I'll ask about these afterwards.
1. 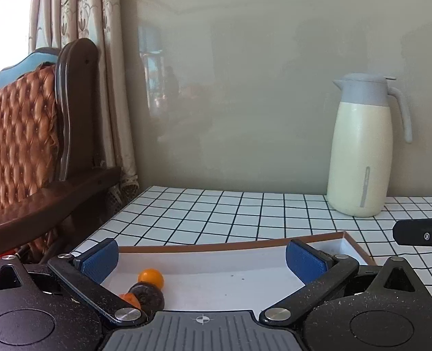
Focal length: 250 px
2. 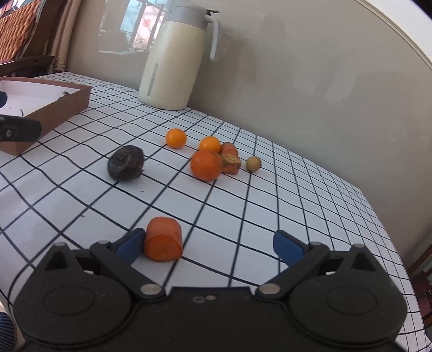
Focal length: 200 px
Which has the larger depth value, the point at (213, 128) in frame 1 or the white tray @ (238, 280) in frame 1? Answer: The point at (213, 128) in frame 1.
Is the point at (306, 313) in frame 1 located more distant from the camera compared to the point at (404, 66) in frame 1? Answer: No.
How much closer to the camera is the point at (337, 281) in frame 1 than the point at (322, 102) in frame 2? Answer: 0.388 m.
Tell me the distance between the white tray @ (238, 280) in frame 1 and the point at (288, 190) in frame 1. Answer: 0.350 m.
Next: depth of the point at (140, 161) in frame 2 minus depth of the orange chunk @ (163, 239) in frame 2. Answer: 0.079 m.
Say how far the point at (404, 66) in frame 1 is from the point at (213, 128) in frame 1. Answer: 0.513 m.
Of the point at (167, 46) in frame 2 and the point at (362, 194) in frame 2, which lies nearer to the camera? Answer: The point at (167, 46) in frame 2.
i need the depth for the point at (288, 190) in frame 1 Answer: 0.610 m.
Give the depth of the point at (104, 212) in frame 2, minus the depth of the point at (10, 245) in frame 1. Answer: -0.128 m.
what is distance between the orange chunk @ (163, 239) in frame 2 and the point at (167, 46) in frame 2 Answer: 0.429 m.
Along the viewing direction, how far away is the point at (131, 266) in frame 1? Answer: 0.312 m.
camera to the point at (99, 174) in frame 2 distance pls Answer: 0.203 m.
